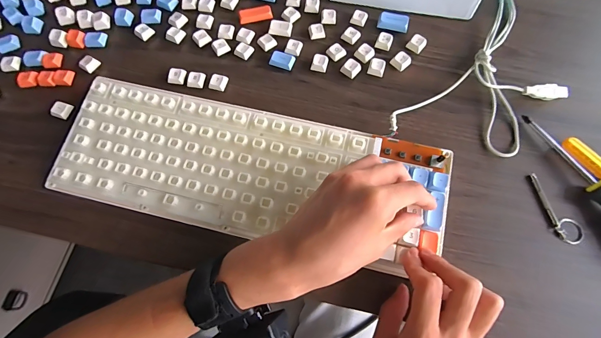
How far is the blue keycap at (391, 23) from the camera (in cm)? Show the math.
Edges: (378, 19), (408, 25)
Actual size ~ 3.8 cm
Apparent size = sqrt((408 - 378)**2 + (25 - 19)**2) = 31 px
Focal length ~ 320 px
Depth = focal length * actual size / apparent size = 320 * 3.8 / 31 = 39.2 cm
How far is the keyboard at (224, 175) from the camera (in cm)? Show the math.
Edges: (64, 139), (446, 220)
Actual size ~ 39.1 cm
Apparent size = sqrt((446 - 64)**2 + (220 - 139)**2) = 390 px
Depth = focal length * actual size / apparent size = 320 * 39.1 / 390 = 32.1 cm
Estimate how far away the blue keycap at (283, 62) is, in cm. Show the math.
Edges: (270, 56), (294, 63)
Actual size ~ 2.9 cm
Apparent size = sqrt((294 - 270)**2 + (63 - 56)**2) = 25 px
Depth = focal length * actual size / apparent size = 320 * 2.9 / 25 = 37.1 cm
